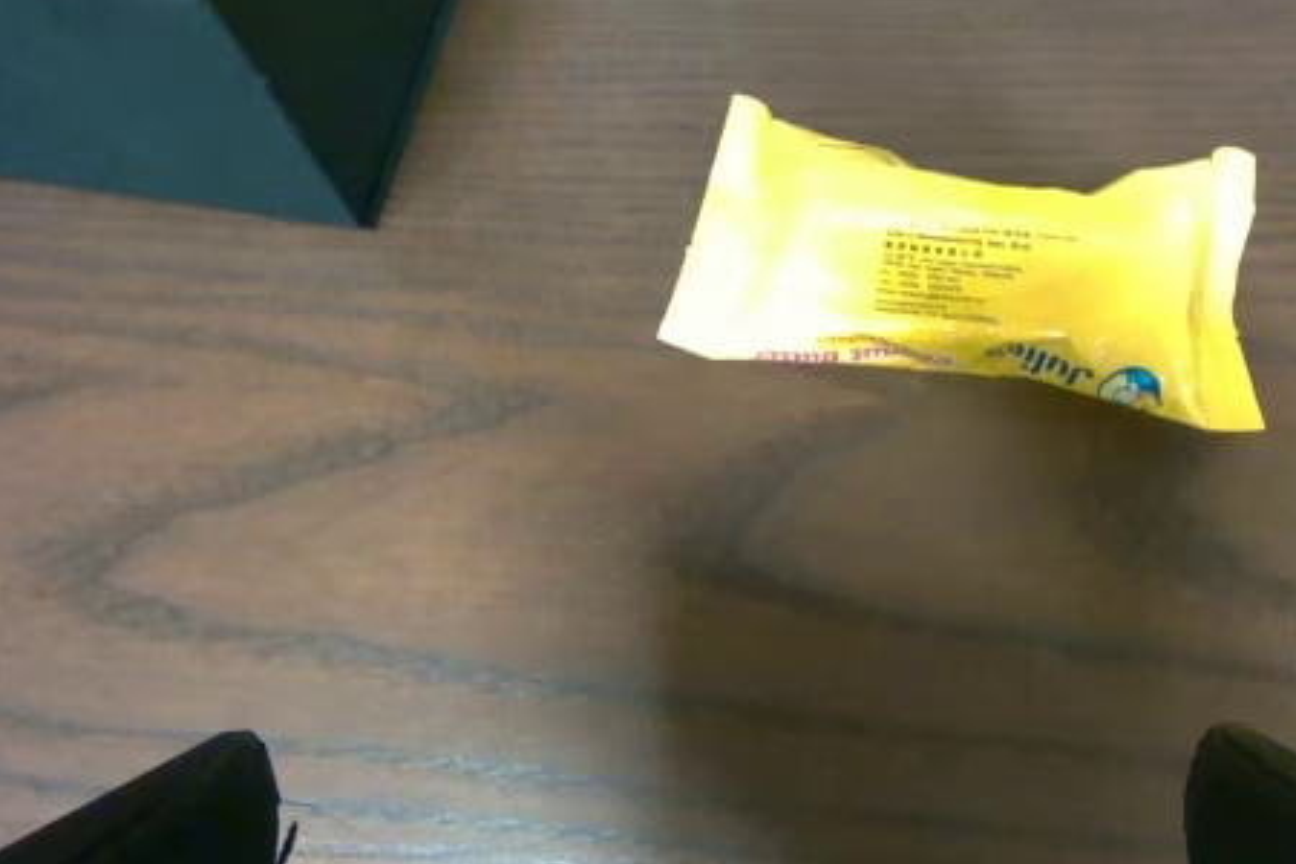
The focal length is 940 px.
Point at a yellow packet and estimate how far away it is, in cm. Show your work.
Pixel: (871, 263)
Edges: (697, 222), (1234, 290)
Size in the image = sqrt((1234 - 697)^2 + (290 - 222)^2) = 541 px
Real size ≈ 12.0 cm
Distance = focal length * real size / size in the image = 940 * 12.0 / 541 = 20.9 cm
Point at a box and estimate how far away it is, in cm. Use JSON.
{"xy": [203, 79], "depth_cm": 18.8}
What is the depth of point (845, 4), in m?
0.254
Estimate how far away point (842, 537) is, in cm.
20.5
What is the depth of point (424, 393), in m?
0.218
